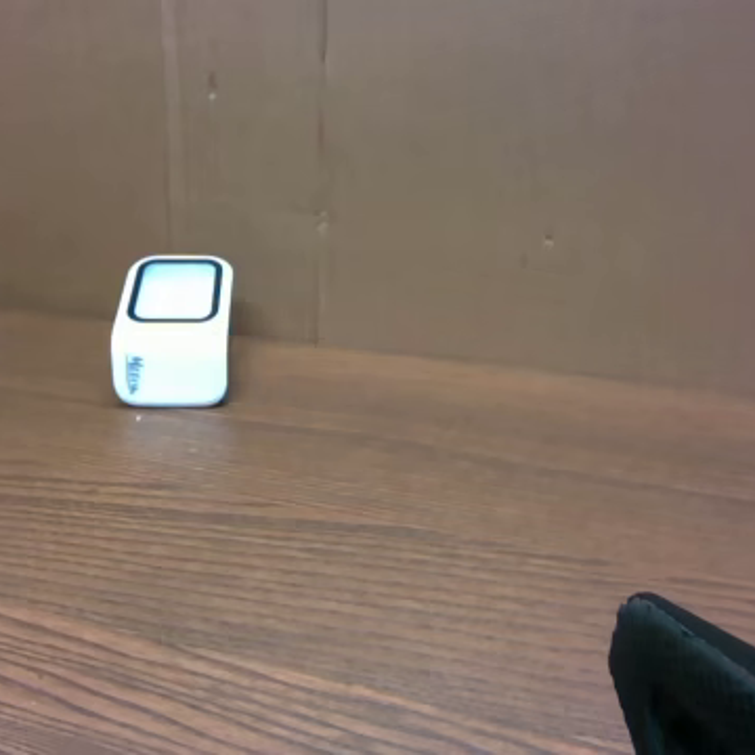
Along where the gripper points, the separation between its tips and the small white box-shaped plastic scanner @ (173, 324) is 42.1 centimetres.
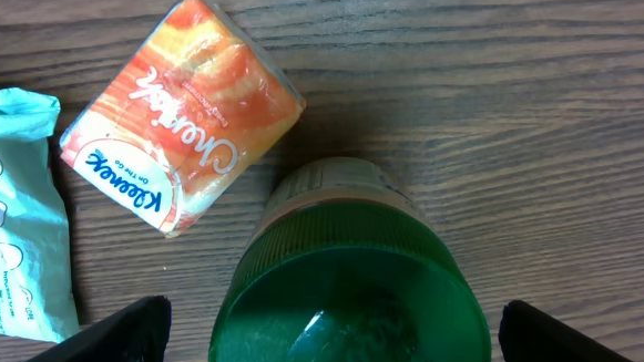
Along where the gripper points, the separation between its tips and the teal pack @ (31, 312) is 3.9 centimetres.
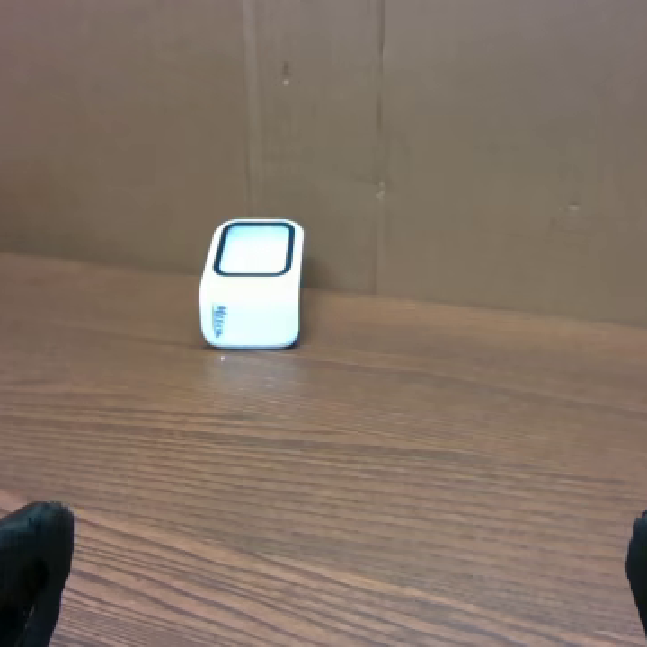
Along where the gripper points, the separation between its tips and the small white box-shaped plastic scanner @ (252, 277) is 42.1 centimetres.
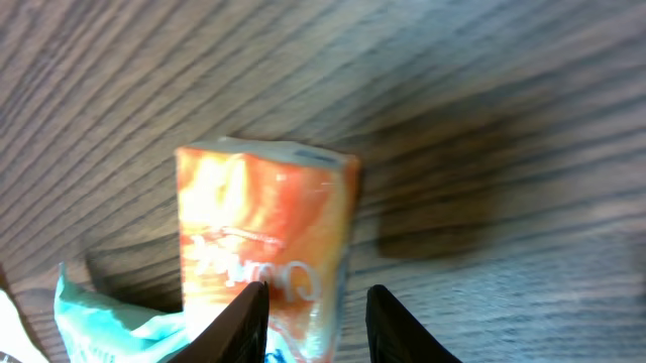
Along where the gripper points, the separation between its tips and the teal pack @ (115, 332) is 1.3 centimetres.
